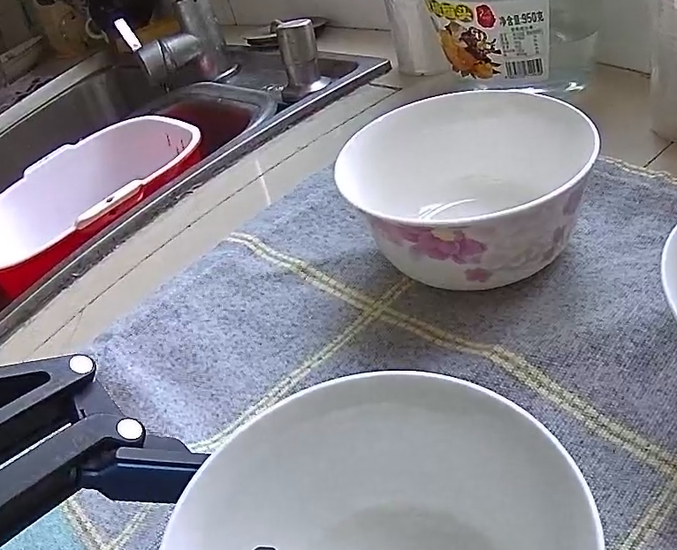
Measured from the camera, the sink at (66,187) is 58.8 cm away.
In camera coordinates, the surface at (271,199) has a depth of 38.8 cm.
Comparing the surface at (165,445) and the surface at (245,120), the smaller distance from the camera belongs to the surface at (165,445).
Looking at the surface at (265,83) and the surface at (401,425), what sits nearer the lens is the surface at (401,425).
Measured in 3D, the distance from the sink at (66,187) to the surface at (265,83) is 20.7 cm.
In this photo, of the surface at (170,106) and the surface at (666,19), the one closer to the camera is the surface at (666,19).
